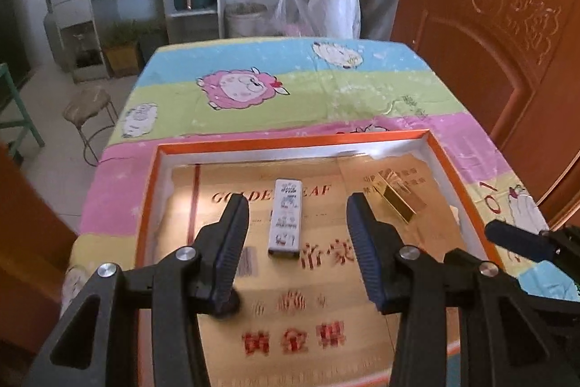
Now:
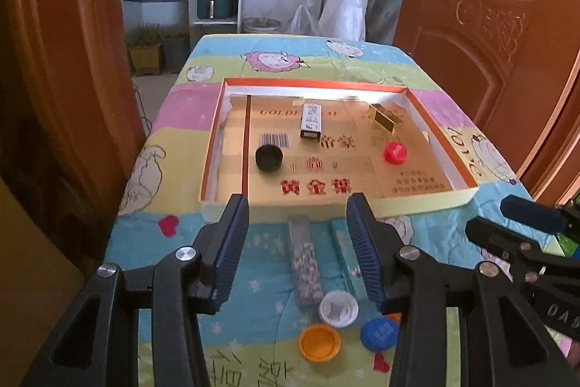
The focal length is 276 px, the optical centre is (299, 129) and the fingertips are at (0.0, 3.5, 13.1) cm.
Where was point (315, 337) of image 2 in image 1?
out of view
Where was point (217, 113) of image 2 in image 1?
[147, 209]
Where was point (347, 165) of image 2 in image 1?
[340, 298]
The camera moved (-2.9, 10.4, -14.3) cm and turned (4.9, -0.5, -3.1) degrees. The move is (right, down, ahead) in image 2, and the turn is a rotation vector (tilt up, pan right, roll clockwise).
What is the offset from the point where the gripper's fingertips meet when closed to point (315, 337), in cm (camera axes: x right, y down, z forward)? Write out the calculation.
In image 1: out of view, so can't triangulate
Depth by eye ≈ 15.8 cm
Right of the camera ≈ 1.2 cm
Down from the camera ≈ 15.1 cm
From the fingertips = (right, down, depth) − fingertips = (1.2, 15.1, 15.8) − (0.0, 3.5, 13.1) = (1.2, 11.6, 2.7) cm
Is that point where the fingertips would close? no
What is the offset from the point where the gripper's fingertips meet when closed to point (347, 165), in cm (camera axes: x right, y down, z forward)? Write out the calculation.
In image 1: (340, 298)
Lens distortion: too large to triangulate
Depth by eye ≈ 31.3 cm
Right of the camera = (x − centre x) × depth / focal length = (347 − 299) × 31.3 / 276 = 5.4 cm
Down from the camera = (y − centre y) × depth / focal length = (165 − 129) × 31.3 / 276 = 4.1 cm
From the fingertips = (right, down, depth) − fingertips = (5.4, 4.1, 31.3) − (0.0, 3.5, 13.1) = (5.4, 0.6, 18.2) cm
Is that point where the fingertips would close? no
